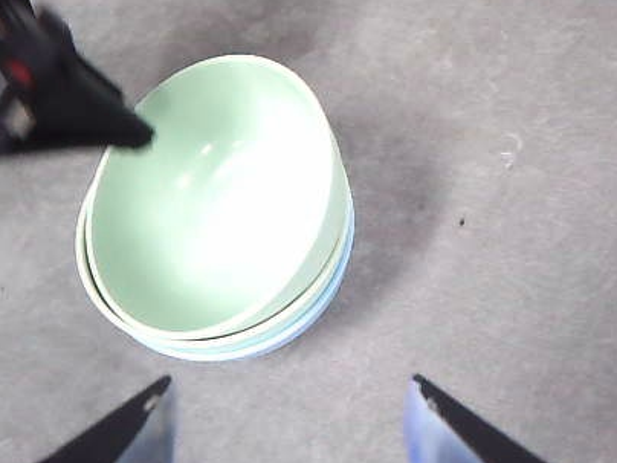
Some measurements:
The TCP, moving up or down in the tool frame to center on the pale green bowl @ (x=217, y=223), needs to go 5 centimeters down.
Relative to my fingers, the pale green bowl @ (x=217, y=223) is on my left.
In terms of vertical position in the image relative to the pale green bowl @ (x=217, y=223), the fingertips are further down.
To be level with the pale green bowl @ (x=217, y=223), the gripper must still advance 25 centimeters.
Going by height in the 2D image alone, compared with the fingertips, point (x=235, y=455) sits lower.
